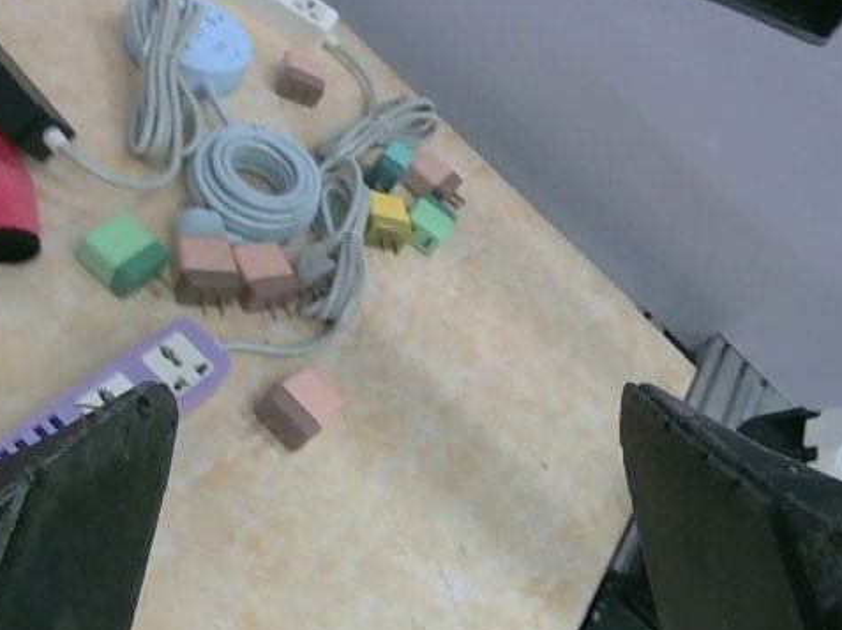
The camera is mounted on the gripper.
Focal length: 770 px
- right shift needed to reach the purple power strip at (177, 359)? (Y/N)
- N
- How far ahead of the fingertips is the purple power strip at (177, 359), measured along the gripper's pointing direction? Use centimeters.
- 19.6 cm
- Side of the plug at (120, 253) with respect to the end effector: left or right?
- left
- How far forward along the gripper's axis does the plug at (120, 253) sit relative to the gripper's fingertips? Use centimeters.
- 26.5 cm
